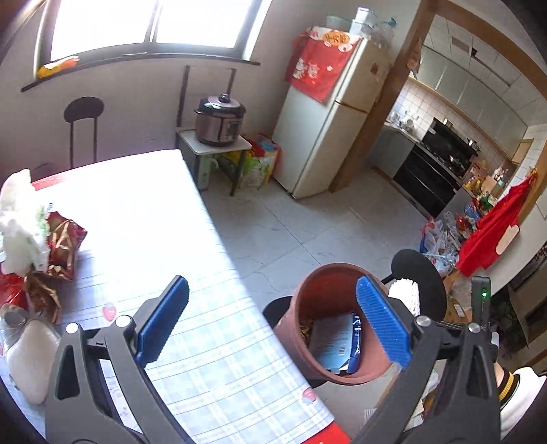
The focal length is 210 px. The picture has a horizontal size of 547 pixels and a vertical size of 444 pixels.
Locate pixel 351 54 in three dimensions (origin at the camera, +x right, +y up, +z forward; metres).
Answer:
(0.488, 1.032, 0.949)

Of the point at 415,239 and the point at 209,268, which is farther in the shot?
the point at 415,239

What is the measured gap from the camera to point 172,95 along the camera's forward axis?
1.030m

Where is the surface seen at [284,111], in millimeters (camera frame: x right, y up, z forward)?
(87, 854, 1505)

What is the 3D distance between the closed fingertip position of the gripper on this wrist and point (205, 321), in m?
0.174

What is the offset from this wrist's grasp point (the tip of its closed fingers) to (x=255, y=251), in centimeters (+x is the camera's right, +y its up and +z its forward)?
(-10.8, -16.0, 114.3)

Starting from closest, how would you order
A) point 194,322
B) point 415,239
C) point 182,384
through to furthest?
point 182,384 → point 194,322 → point 415,239

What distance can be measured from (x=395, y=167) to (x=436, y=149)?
0.825m

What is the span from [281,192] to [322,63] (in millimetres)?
1085

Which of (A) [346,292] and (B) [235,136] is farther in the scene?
(B) [235,136]

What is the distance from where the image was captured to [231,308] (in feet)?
0.877

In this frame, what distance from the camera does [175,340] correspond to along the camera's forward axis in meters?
0.212

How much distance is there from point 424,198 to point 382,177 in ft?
2.459

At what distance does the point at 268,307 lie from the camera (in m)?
0.596

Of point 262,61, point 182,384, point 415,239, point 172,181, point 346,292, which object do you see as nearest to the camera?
point 182,384

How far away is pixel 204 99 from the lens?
1.011m

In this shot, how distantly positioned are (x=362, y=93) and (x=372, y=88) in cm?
12.5

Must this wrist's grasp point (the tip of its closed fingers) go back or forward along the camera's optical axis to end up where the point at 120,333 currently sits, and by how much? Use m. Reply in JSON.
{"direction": "back", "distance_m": 0.076}

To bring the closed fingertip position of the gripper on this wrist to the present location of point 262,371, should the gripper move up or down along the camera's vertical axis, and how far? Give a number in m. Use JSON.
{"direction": "down", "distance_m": 0.158}

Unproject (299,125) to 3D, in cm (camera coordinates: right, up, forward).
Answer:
(19.3, 70.0, 144.5)

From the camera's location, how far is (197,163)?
44.14 inches

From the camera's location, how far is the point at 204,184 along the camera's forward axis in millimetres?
1439

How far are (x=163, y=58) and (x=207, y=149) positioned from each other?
2.129 feet

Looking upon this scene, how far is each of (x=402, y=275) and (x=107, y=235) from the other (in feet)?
2.253

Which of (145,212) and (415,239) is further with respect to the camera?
(415,239)

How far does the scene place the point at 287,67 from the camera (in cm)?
135.6

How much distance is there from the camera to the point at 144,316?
0.070m
